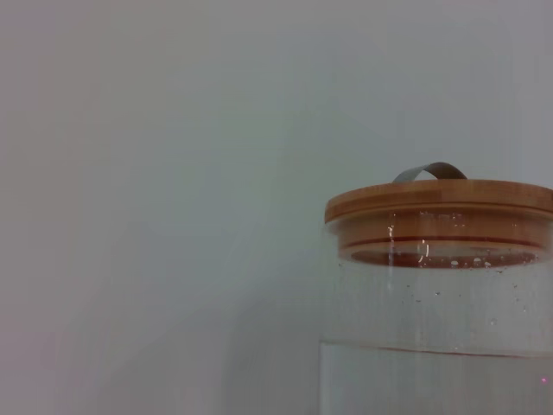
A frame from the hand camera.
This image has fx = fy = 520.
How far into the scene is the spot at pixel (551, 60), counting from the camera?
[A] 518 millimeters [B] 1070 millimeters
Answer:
A
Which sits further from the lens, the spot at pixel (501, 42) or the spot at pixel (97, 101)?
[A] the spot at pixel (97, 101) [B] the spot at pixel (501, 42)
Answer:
B
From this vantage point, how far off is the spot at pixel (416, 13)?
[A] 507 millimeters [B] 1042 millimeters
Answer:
A
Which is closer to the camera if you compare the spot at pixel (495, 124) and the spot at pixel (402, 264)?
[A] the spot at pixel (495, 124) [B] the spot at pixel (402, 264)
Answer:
B
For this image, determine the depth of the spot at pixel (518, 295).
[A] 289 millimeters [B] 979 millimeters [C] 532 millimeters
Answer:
A
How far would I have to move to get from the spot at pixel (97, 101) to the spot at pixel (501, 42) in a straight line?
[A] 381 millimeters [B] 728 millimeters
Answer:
A
